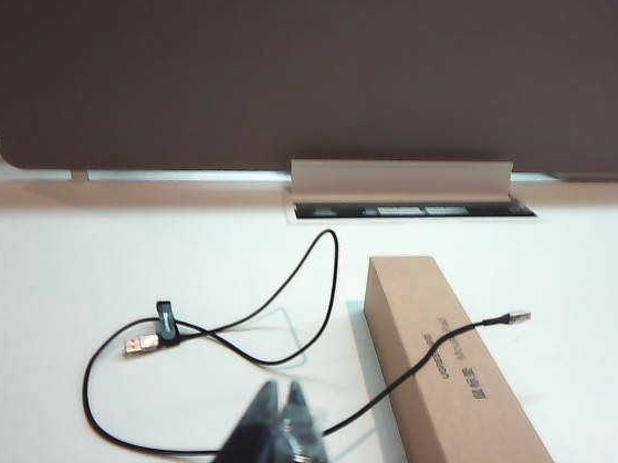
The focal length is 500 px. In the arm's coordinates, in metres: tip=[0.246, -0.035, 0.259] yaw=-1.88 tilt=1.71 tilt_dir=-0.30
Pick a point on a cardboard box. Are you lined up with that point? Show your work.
Cardboard box: pixel (449, 369)
Where the gripper would land if lowered vertically: below the picture
Offset right in the picture ~ 0.100 m
Offset up in the picture ~ 0.218 m
Picture right, in the arm's axes = (cos(yaw), sin(yaw)) = (cos(-1.88), sin(-1.88)) = (-0.304, -0.953)
Picture up, in the arm's axes = (-sin(yaw), cos(yaw)) = (0.953, -0.304)
Move = offset right * picture right + offset up * picture up = 0.100 * (-0.304, -0.953) + 0.218 * (0.953, -0.304) = (0.177, -0.162) m
Target = tip + move = (0.246, -0.035) + (0.177, -0.162) = (0.423, -0.197) m
Distance to move = sqrt(0.177**2 + (-0.162)**2) = 0.240 m
Lined up (within 0.02 m)? 0.240 >= 0.02, so no
